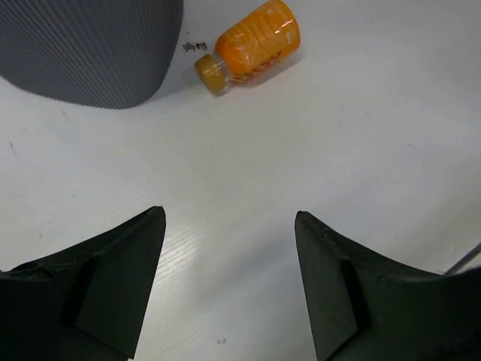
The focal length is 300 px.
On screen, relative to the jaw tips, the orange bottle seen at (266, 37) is higher.
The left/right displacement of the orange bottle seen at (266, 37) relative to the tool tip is 3.1 centimetres right.
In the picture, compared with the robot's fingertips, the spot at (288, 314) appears lower.
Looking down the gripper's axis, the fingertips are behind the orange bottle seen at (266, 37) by 23.5 centimetres.
